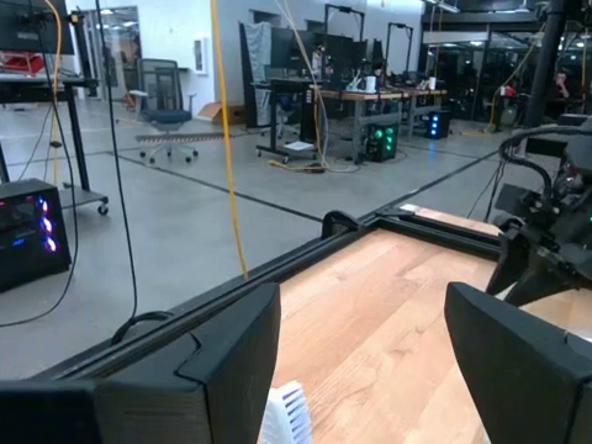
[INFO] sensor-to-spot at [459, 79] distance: 5.83m.
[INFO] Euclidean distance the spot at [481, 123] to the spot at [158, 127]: 4.72m.
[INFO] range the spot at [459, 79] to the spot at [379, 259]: 6.09m.
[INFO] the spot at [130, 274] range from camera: 2.36m.
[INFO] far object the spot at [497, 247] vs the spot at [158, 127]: The spot at [158, 127].
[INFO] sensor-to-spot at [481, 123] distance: 6.01m.
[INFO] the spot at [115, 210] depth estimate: 3.32m.
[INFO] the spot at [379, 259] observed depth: 0.65m.
